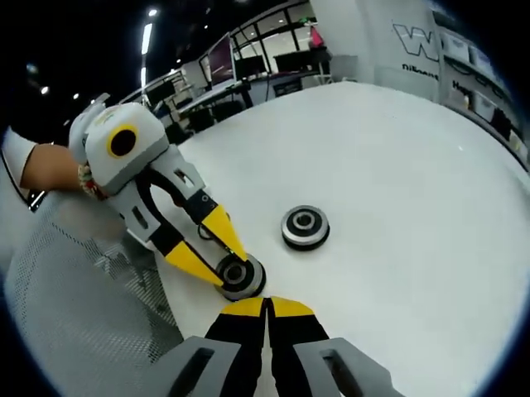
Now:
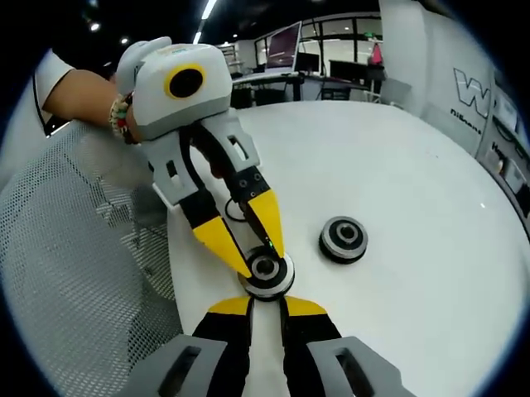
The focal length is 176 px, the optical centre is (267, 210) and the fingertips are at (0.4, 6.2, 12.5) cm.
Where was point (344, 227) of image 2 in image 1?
[299, 217]
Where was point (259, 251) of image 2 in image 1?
[227, 260]
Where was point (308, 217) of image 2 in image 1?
[268, 216]
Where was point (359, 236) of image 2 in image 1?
[317, 220]
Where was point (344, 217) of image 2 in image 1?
[299, 207]
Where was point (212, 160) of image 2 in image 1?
[171, 194]
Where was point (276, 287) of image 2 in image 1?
[248, 287]
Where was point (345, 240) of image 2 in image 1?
[304, 228]
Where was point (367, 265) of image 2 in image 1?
[332, 245]
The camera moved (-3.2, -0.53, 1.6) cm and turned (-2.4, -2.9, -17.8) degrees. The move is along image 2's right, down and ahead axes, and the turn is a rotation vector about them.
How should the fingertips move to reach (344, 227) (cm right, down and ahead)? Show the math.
Match in image 1: (299, 217)
Lens distortion: too large to triangulate
Depth ~ 14.1 cm
Right of the camera ~ 6.6 cm
Down from the camera ~ 1.5 cm
Offset = (right, down, depth) - fingertips = (6.6, 1.5, 14.1) - (0.4, 6.2, 12.5) = (6.2, -4.7, 1.6) cm
Between the fingers? no
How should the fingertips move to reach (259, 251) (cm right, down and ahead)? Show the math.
Match in image 1: (227, 260)
Lens distortion: too large to triangulate
Depth ~ 13.3 cm
Right of the camera = (x - centre x) * depth / focal length = (259 - 267) * 13.3 / 176 = -0.6 cm
Down from the camera = (y - centre y) * depth / focal length = (251 - 210) * 13.3 / 176 = 3.1 cm
Offset = (right, down, depth) - fingertips = (-0.6, 3.1, 13.3) - (0.4, 6.2, 12.5) = (-1.0, -3.1, 0.8) cm
Between the fingers? no
